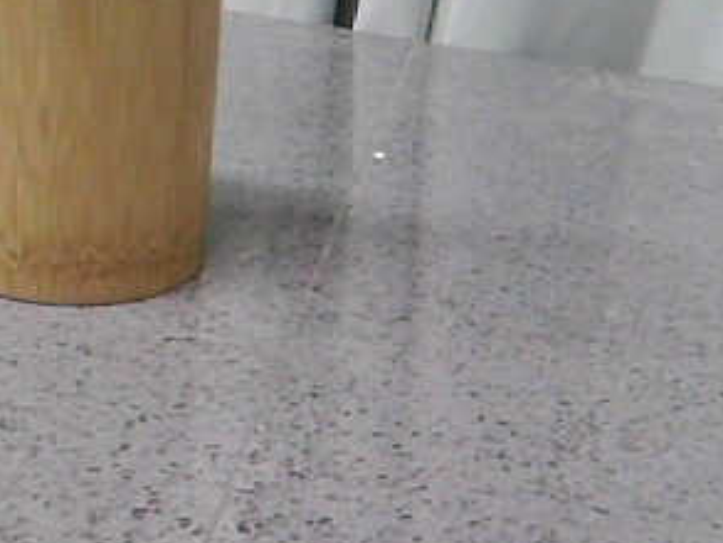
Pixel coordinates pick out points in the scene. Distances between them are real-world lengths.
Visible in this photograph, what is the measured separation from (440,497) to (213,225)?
157 mm

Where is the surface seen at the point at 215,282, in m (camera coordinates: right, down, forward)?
(-0.043, 0.003, 0.360)

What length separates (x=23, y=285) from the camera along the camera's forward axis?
0.330 meters

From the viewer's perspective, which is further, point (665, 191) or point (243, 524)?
point (665, 191)

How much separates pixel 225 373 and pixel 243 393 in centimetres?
1.0

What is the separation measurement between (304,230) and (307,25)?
290mm

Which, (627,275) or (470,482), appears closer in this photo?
(470,482)

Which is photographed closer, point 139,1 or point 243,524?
point 243,524

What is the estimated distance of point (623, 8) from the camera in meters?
0.689

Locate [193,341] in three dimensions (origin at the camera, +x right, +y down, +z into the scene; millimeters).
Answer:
(-45, 19, 325)

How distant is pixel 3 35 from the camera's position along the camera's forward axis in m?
0.302

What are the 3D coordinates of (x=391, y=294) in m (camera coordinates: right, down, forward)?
(0.009, 0.007, 0.369)

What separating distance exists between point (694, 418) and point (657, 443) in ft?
0.067

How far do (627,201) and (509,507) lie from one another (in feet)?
0.761

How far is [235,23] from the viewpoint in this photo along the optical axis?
65.5cm

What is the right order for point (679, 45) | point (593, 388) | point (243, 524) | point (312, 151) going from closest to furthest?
1. point (243, 524)
2. point (593, 388)
3. point (312, 151)
4. point (679, 45)

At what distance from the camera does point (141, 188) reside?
32.7cm

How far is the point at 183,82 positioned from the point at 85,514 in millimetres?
124

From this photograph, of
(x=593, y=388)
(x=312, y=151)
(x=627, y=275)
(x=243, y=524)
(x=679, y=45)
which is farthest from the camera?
(x=679, y=45)

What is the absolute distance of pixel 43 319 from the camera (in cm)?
32.6

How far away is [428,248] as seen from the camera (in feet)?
1.338

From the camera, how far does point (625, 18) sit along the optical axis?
69.2 cm

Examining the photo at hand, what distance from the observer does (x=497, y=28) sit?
67.1 cm
